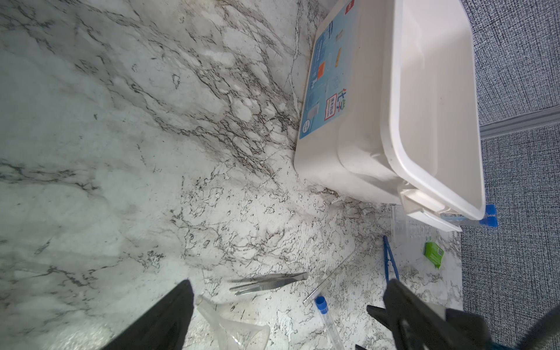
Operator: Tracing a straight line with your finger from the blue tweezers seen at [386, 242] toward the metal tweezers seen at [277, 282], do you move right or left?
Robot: left
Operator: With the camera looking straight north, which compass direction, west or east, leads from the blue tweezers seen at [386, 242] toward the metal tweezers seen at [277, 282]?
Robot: west
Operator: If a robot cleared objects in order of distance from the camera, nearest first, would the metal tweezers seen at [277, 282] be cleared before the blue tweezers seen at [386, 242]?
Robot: yes
